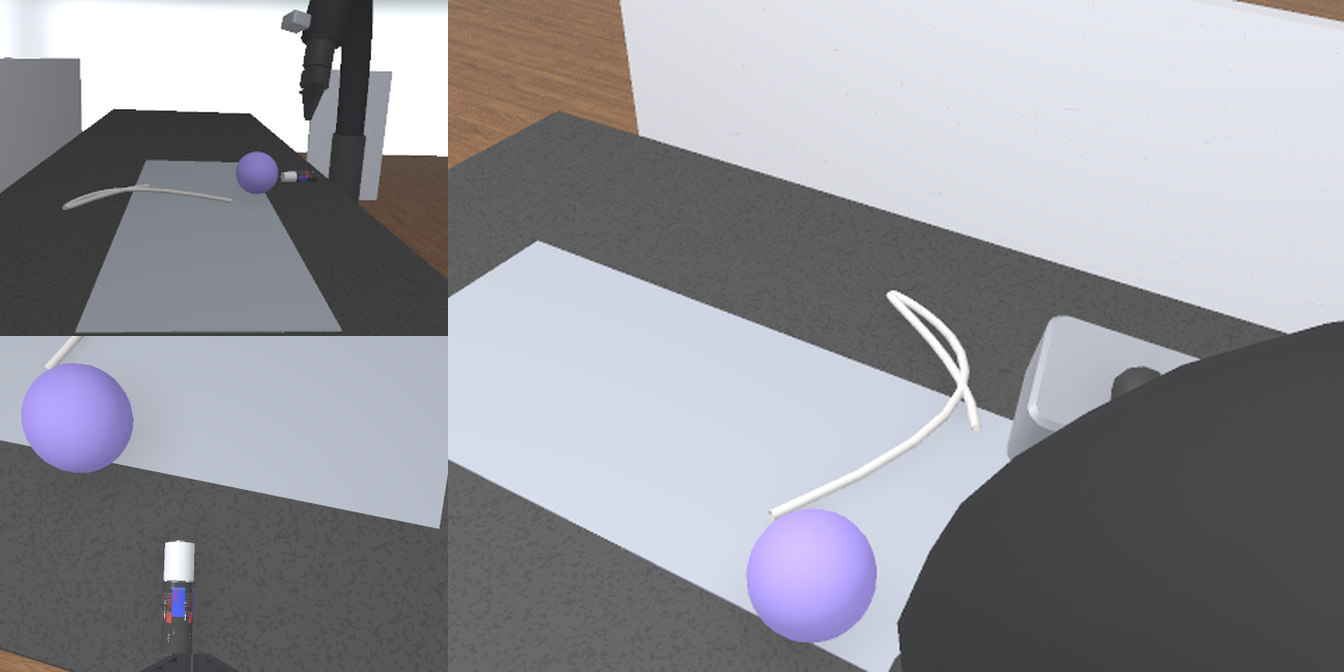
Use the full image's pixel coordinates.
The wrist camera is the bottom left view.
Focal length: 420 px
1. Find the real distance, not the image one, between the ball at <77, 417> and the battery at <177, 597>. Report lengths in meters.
They're about 0.117 meters apart.
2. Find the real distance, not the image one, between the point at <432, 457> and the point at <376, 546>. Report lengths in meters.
They're about 0.064 meters apart.
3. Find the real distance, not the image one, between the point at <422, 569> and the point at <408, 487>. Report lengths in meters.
They're about 0.049 meters apart.
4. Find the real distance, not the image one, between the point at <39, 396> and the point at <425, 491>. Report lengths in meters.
They're about 0.229 meters apart.
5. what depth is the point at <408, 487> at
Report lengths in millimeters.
The camera is 258 millimeters from the point at <408, 487>.
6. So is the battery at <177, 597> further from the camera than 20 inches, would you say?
No
